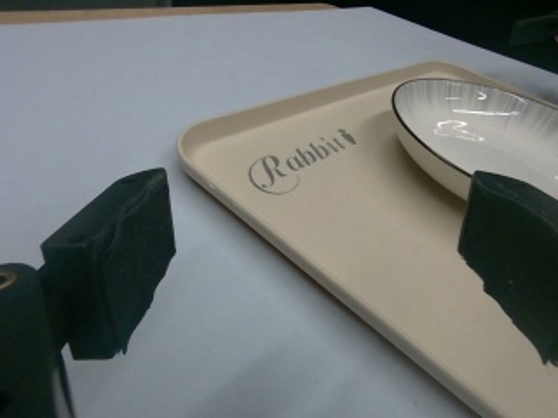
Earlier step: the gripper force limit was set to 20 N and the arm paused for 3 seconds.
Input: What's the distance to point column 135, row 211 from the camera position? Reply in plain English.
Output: The depth is 8.1 centimeters.
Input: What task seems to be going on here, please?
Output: Apparently reaching toward tableware
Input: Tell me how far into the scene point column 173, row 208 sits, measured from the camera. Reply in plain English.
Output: 18.3 centimeters or so.
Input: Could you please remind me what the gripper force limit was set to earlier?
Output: The gripper force limit was set to 20 N.
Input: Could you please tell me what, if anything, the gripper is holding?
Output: The gripper does not appear to be holding anything.
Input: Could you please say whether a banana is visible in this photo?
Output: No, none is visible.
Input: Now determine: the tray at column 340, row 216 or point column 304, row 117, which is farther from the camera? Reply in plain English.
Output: Point column 304, row 117 is deeper.
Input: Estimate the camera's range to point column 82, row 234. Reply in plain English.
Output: 7.1 centimeters.
